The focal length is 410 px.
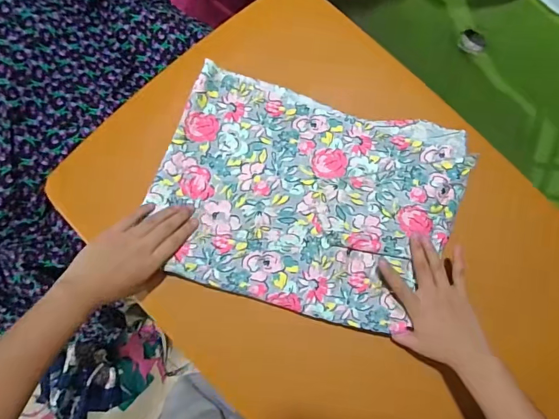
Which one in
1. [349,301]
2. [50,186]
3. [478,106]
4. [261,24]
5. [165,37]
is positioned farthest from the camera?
[478,106]

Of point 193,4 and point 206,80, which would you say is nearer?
point 206,80

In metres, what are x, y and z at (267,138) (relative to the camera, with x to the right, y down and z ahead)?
(-0.015, -0.094, 0.546)

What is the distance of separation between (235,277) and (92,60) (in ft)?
1.50

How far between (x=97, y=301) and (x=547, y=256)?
599 millimetres

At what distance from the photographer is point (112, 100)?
65.0cm

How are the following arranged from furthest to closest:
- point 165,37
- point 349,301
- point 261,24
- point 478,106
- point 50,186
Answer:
point 478,106 > point 165,37 > point 261,24 > point 50,186 > point 349,301

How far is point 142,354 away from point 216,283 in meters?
0.85

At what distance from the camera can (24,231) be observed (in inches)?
25.25

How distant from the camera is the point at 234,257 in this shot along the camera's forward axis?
50.5cm

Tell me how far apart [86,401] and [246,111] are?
3.442 ft

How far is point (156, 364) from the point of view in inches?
48.42

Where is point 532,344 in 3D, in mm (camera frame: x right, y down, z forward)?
(388, 208, 598)

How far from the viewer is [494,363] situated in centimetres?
40.8

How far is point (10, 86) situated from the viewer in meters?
0.65

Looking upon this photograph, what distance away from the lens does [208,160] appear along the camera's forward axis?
0.54 meters

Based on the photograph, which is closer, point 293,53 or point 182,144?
point 182,144

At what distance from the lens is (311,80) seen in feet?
2.04

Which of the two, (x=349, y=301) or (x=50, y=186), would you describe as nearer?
(x=349, y=301)

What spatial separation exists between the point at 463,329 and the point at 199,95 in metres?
0.43

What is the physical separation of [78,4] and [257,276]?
0.58 metres

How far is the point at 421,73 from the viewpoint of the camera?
1056 mm

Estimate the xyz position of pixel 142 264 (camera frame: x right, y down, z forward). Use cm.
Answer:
(-15.1, 6.2, 47.4)
